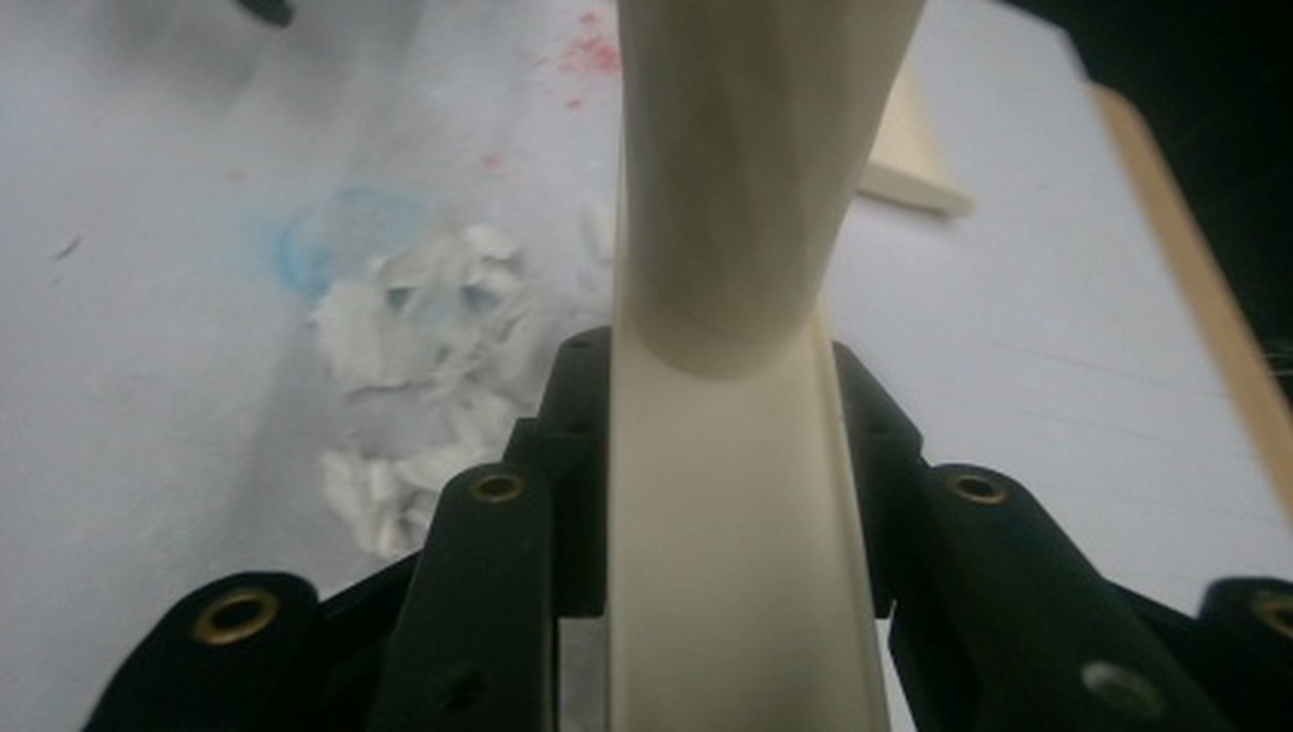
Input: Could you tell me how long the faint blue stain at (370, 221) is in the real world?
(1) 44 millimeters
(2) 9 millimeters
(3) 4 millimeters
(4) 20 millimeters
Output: 1
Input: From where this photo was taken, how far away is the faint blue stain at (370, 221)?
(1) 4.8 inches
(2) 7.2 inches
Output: 2
